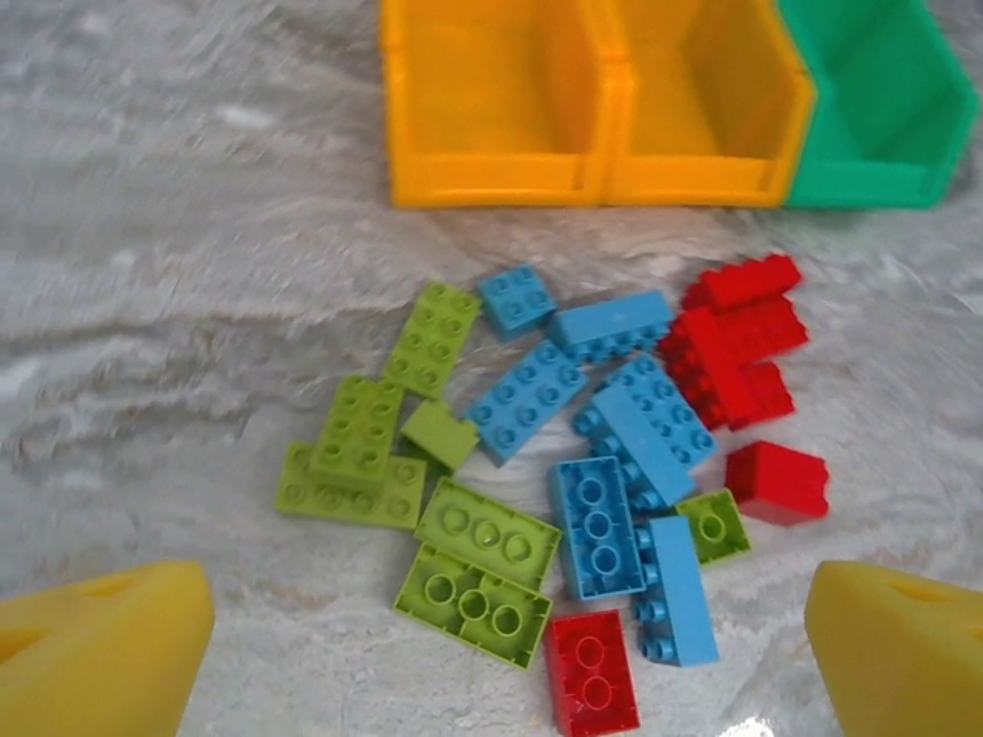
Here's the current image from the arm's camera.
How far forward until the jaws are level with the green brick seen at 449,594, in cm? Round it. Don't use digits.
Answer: Thirteen centimetres.
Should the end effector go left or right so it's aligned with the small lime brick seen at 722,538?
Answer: Right.
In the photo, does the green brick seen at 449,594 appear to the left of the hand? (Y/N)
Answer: Y.
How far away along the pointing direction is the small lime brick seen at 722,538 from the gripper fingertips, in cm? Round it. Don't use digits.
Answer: Sixteen centimetres.
